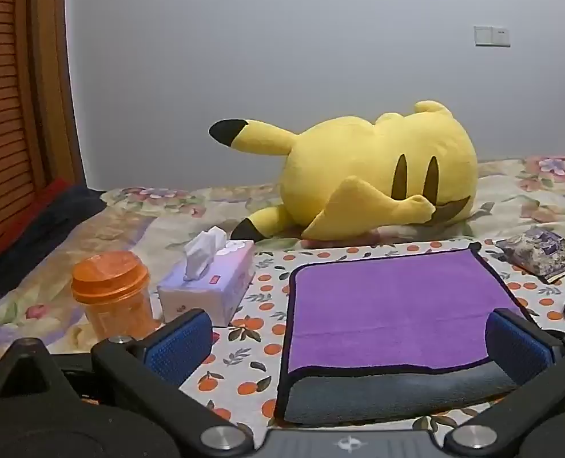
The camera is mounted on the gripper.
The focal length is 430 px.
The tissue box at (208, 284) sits 0.520 m from the camera.
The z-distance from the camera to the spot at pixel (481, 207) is 0.852 m.
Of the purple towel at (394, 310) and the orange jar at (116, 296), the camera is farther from the purple towel.
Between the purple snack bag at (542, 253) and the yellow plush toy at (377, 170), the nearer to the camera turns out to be the purple snack bag.
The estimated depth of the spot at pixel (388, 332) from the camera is 0.469 m.
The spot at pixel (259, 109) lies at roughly 1.816 m from the camera.
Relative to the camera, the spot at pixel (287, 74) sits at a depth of 1.750 m.
